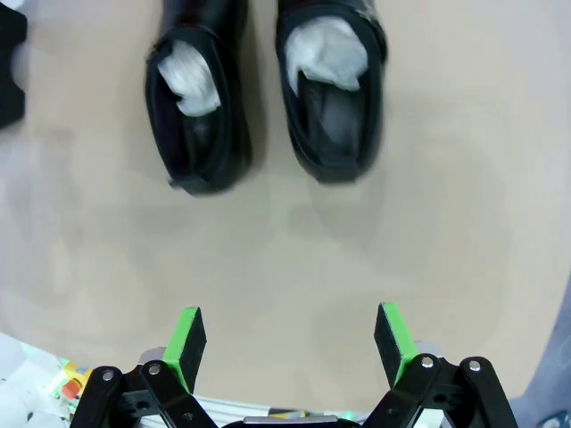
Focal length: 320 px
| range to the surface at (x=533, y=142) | 26.1 centimetres |
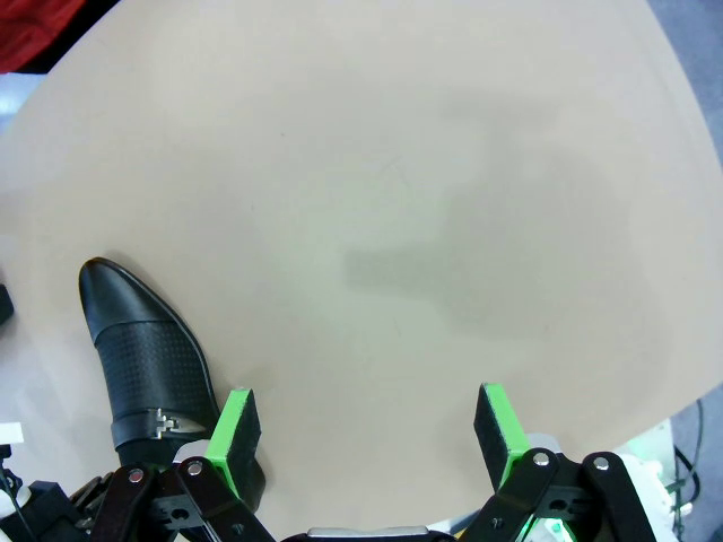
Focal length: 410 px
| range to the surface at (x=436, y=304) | 30.2 centimetres |
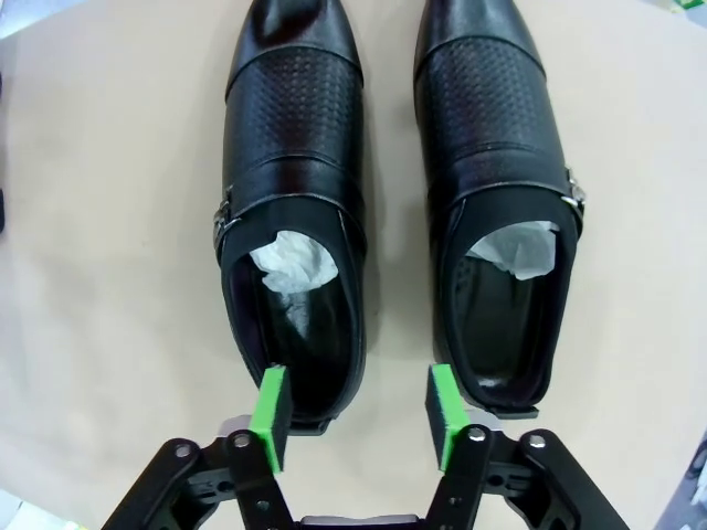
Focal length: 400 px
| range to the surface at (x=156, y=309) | 28.4 centimetres |
